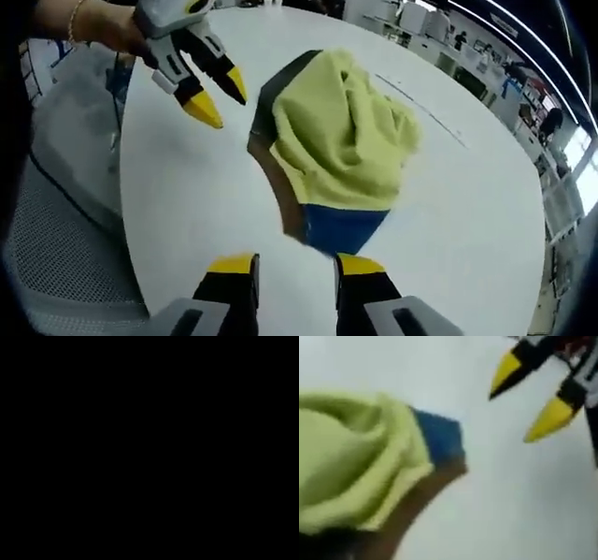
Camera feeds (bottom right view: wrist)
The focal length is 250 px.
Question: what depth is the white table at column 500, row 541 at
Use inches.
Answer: About 7.5 inches.

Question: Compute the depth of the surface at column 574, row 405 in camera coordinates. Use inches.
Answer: About 7.3 inches.

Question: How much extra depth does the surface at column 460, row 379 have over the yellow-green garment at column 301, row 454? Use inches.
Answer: About 8.9 inches.

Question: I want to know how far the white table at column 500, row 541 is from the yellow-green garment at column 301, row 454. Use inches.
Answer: About 6.5 inches.

